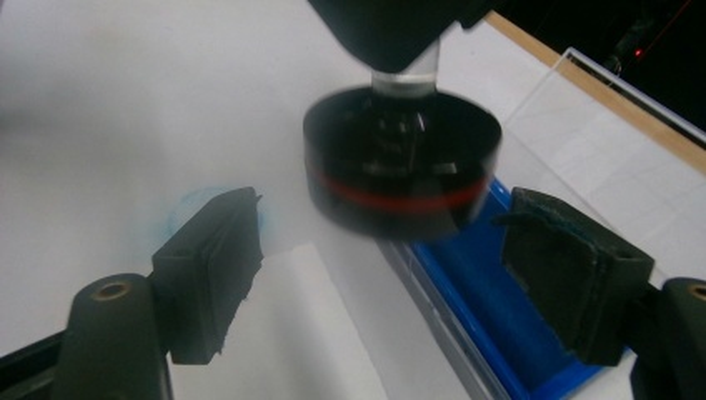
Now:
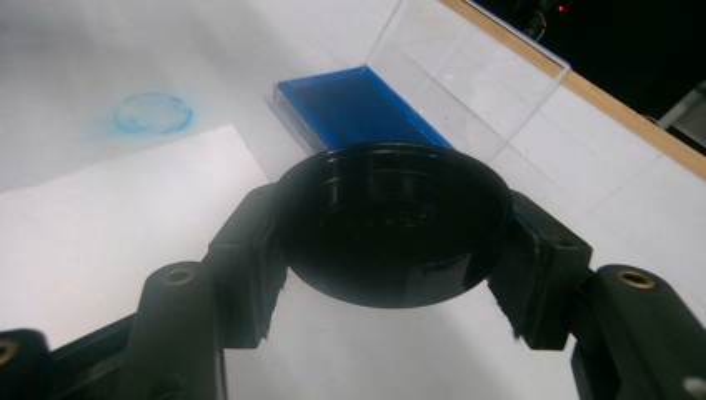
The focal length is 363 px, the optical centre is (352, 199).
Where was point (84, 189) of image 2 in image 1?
hidden
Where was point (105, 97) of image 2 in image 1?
[160, 194]
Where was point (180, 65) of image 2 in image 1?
[251, 148]
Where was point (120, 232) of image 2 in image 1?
out of view
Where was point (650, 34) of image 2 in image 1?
out of view
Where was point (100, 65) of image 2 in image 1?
[159, 147]
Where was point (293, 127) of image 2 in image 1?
[389, 247]
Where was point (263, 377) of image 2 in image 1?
out of view
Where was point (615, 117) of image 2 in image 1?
out of view
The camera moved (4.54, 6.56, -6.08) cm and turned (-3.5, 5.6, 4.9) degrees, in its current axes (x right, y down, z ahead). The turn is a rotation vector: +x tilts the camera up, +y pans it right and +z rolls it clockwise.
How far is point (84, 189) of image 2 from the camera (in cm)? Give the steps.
Match in image 1: hidden, so can't triangulate
Estimated depth ≈ 19.9 cm
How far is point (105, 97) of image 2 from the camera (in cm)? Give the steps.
Match in image 1: (160, 194)
Lens distortion: small
Without the rotation = (160, 194) rotated by (3.5, -5.6, -4.9) degrees = (111, 190)
Parallax in y = 190 − 97 = 93 px
Pixels from centre = 190 − 199 = -9 px
Depth = (focal length × move down − pixels from centre × move ahead) / parallax = (363 × 6.56 − (-9) × (-6.08)) / 93 = (2381.28 − 54.72) / 93 = 2326.56 / 93 = 25.0 cm
